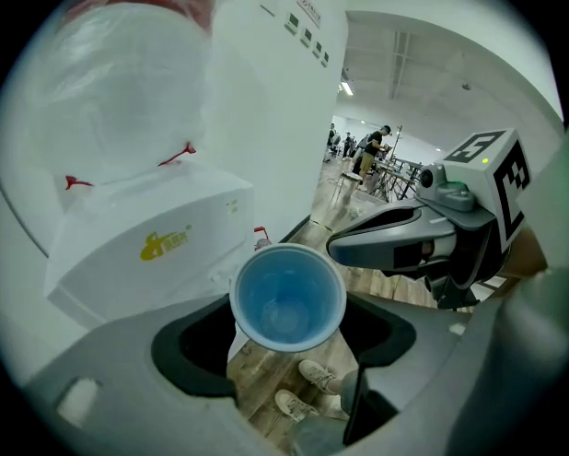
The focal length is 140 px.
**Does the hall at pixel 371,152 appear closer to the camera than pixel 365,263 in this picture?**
No

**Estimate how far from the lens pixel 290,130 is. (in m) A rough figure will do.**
I'd say 0.64 meters.

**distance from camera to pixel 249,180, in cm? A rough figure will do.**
About 58 centimeters from the camera.

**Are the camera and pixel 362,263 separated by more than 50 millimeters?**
Yes

